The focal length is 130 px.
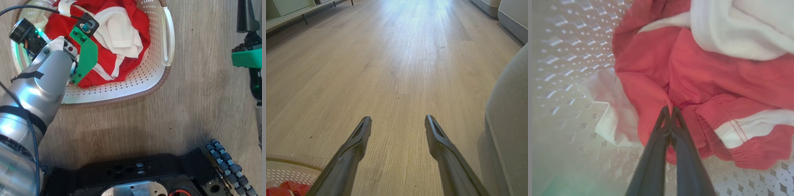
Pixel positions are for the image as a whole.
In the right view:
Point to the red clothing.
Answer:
(724, 82)

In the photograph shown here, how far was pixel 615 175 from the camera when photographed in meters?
0.147

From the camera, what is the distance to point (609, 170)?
0.145 m

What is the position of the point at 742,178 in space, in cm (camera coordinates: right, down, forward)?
(9.4, 9.6, 15.0)

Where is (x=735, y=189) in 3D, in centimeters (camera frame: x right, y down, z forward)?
(8.4, 10.8, 14.9)

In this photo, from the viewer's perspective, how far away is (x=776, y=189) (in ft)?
0.385

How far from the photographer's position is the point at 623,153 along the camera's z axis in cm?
16.6

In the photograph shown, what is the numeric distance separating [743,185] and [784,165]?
0.050 m

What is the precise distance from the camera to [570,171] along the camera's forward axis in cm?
11.9

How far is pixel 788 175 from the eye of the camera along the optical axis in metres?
0.115

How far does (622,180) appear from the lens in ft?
0.484

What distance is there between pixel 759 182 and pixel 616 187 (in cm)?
15.0

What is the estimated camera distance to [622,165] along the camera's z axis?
157mm
